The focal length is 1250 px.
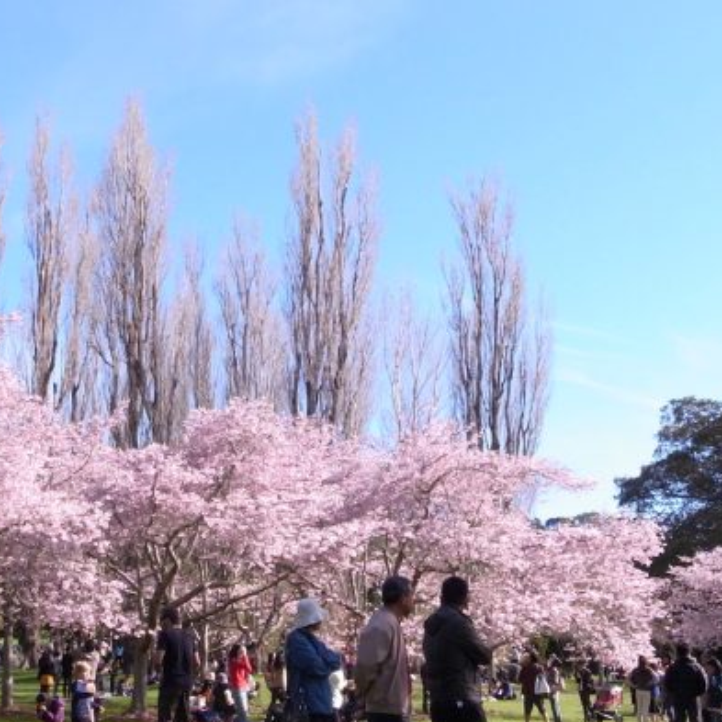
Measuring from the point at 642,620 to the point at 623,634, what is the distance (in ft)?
2.51

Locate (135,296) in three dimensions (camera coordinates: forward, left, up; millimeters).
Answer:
(43909, 8020, 2280)

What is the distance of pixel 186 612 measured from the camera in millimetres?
31630

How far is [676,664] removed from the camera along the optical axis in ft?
57.3

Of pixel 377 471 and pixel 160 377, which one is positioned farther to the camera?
pixel 160 377

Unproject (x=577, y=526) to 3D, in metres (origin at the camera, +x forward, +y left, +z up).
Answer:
(34.38, -5.88, -4.49)

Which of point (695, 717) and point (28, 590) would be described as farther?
point (28, 590)

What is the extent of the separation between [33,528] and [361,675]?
17.5m

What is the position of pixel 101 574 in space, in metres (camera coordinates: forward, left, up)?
(30.26, 6.33, -5.21)

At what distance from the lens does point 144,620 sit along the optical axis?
92.7 feet

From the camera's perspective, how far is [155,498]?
1060 inches

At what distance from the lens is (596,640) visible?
3382 cm

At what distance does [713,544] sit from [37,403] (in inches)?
1710

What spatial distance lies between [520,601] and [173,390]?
20.8 metres

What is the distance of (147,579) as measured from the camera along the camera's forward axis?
32.7m

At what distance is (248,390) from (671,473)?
28911 mm

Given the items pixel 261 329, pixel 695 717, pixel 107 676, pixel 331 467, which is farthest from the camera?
pixel 261 329

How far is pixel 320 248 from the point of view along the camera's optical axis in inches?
1775

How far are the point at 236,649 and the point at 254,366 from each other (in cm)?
2755

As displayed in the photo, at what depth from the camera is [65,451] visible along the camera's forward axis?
29.7m

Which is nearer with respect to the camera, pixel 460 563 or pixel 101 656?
pixel 460 563

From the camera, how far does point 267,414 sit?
29.1 meters

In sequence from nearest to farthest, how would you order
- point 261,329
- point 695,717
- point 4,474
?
1. point 695,717
2. point 4,474
3. point 261,329
